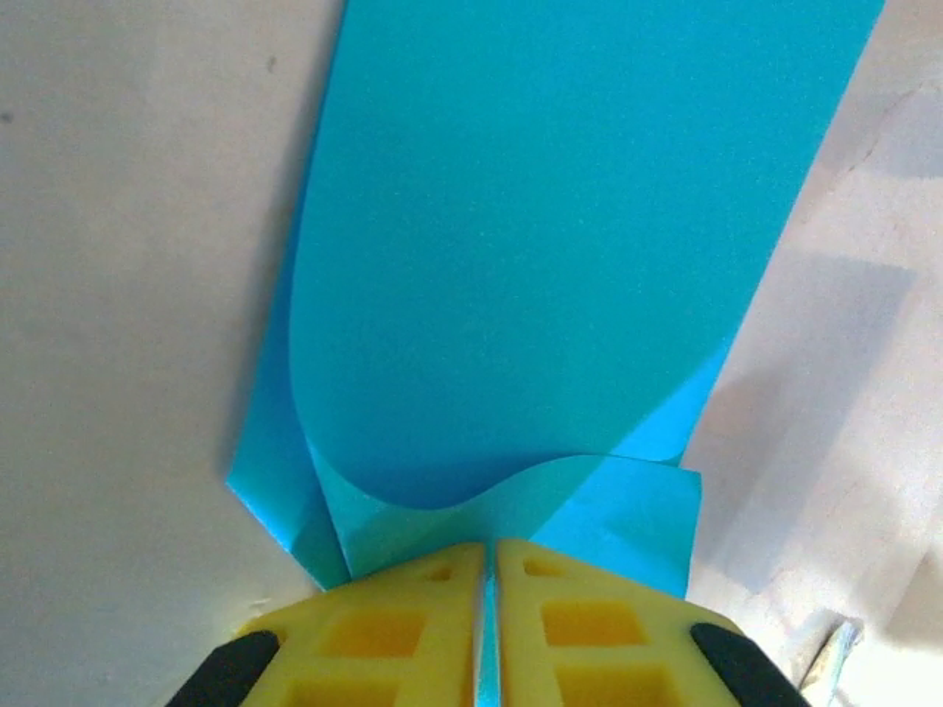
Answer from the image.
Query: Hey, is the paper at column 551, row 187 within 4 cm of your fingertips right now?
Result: No.
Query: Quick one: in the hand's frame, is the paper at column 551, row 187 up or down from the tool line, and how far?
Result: Up: 5.9 cm.
